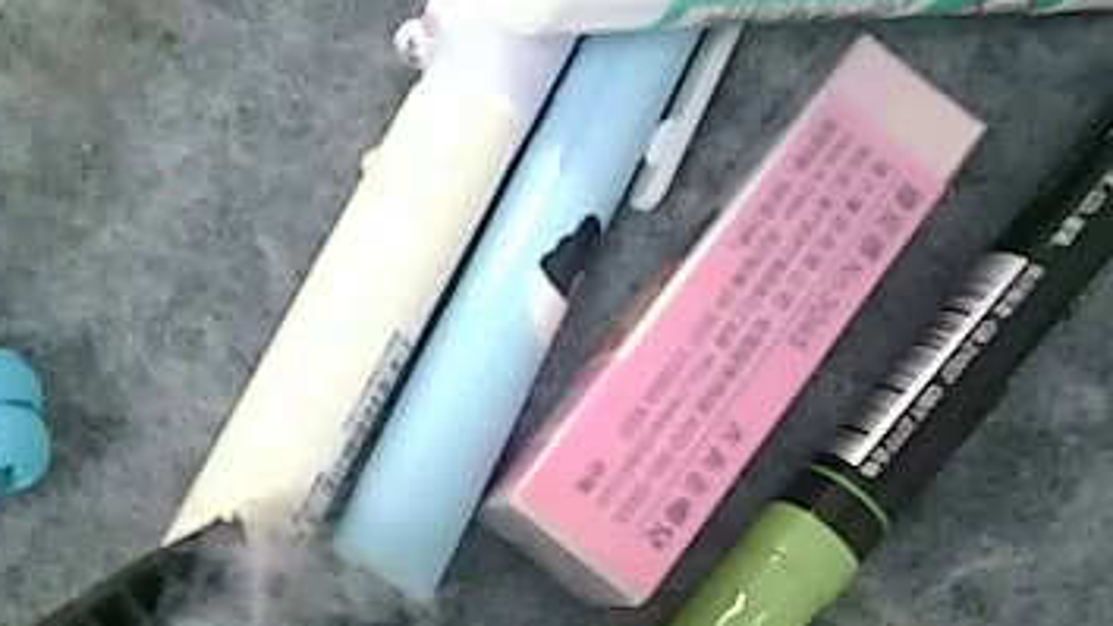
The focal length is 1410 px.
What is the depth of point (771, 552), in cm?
13.9
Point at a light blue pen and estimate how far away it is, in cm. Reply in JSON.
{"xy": [463, 429], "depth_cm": 13.6}
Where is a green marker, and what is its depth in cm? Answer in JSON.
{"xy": [979, 347], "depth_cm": 14.3}
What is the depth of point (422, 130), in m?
0.139
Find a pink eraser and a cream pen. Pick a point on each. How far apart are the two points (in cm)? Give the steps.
Pink eraser: pixel (734, 322), depth ≈ 13.5 cm
Cream pen: pixel (350, 300), depth ≈ 13.5 cm
Gap in the image plane ≈ 3.7 cm
Depth gap = 13.5 - 13.5 = 0.0 cm
Straight-line distance = √(gap in the image plane² + depth gap²) = √(3.7² + 0.0²) = 3.7 cm
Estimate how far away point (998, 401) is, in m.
0.144
